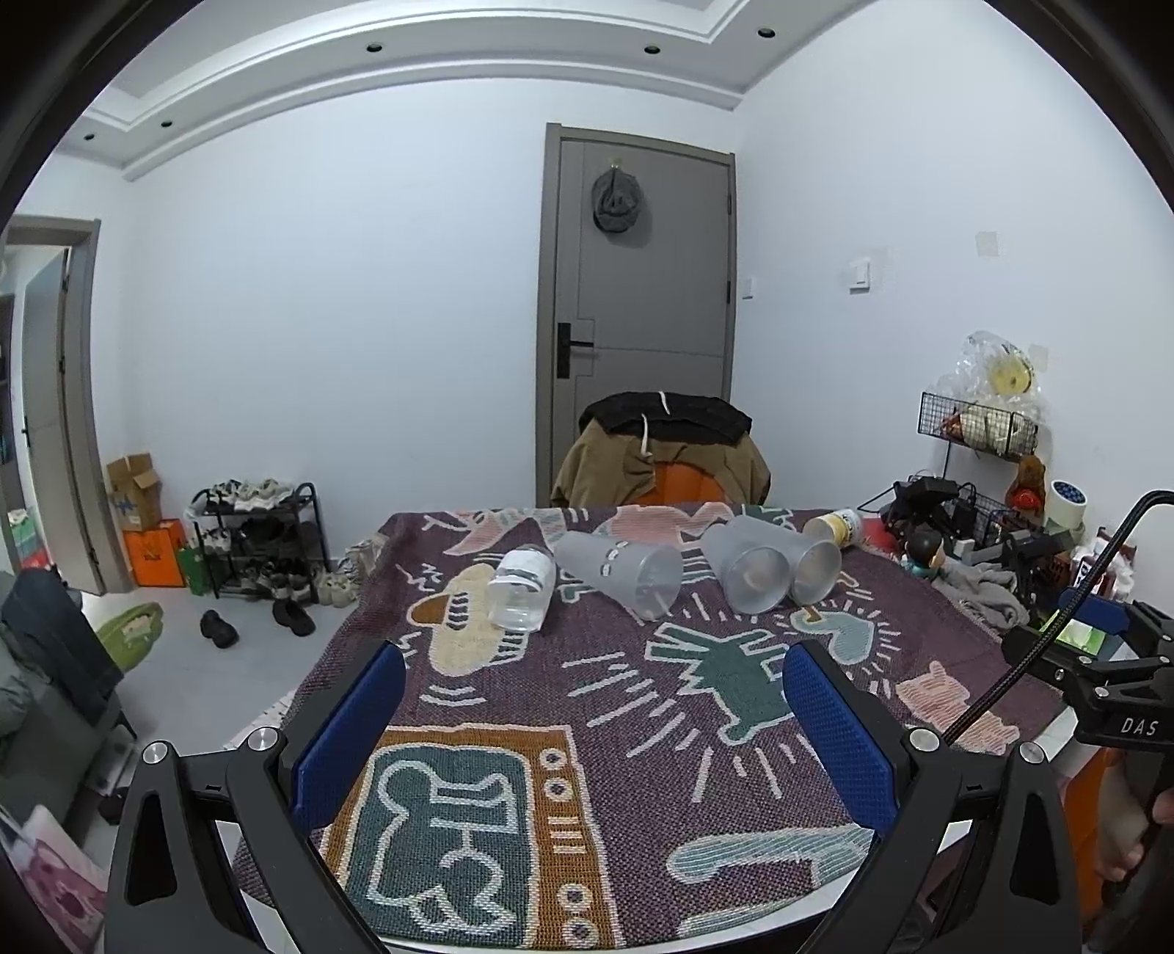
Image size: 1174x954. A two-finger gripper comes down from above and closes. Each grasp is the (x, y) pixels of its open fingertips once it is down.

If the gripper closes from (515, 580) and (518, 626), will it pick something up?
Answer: No

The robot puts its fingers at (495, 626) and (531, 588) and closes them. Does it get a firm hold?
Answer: No

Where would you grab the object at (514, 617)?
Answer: [[474, 603], [559, 600]]

